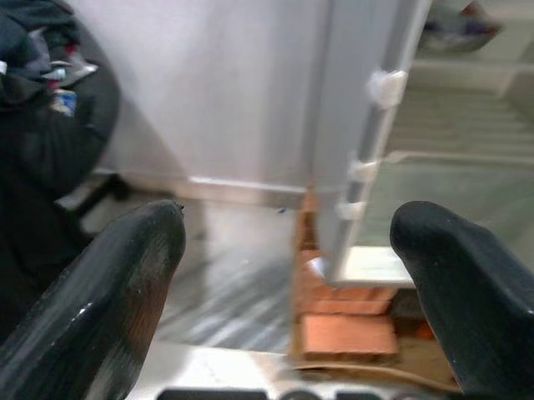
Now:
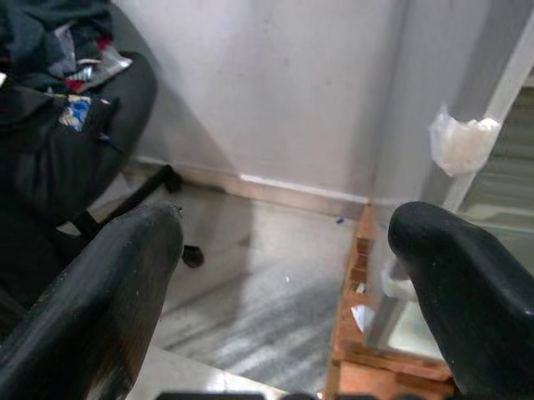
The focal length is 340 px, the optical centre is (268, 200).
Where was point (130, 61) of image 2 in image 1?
[96, 66]
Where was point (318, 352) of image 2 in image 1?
[280, 315]
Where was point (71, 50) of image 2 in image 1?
[45, 51]
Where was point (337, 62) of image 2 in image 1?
[276, 71]
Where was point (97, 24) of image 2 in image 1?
[67, 31]
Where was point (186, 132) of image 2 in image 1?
[138, 138]
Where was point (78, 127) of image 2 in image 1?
[70, 114]
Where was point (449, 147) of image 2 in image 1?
[384, 86]
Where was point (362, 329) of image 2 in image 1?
[321, 272]
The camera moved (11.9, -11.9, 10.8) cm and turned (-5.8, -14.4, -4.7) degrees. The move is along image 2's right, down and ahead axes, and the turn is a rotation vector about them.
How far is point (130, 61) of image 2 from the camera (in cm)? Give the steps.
Match in image 1: (96, 66)
Lens distortion: small
Corrected for the turn = (96, 66) rotated by (5.8, 14.4, 4.7) degrees = (200, 28)
Disparity in x = 200 - 130 = 70 px
Pixels from centre = 200 - 268 = -68 px
Depth = (focal length * move right - pixels from centre * move ahead) / disparity = (340 * 11.9 - (-68) * 10.8) / 70 = (4046 - (-734.4)) / 70 = 4780.4 / 70 = 68.3 cm
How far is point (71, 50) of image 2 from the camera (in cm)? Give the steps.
Match in image 1: (45, 51)
Lens distortion: small
Corrected for the turn = (45, 51) rotated by (5.8, 14.4, 4.7) degrees = (157, 15)
Disparity in x = 157 - 71 = 86 px
Pixels from centre = 157 - 268 = -111 px
Depth = (focal length * move right - pixels from centre * move ahead) / disparity = (340 * 11.9 - (-111) * 10.8) / 86 = (4046 - (-1198.8)) / 86 = 5244.8 / 86 = 61.0 cm
